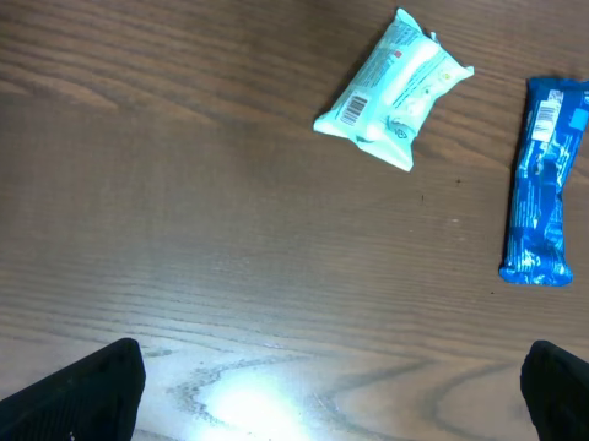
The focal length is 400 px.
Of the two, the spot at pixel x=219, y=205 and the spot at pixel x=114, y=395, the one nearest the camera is the spot at pixel x=114, y=395.
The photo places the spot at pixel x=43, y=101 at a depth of 0.311 m.
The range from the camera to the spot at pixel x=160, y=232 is 0.319 m.
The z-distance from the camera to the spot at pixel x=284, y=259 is 0.330 m.
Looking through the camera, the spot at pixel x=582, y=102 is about 0.329 m away.
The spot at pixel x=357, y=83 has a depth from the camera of 0.315 m.
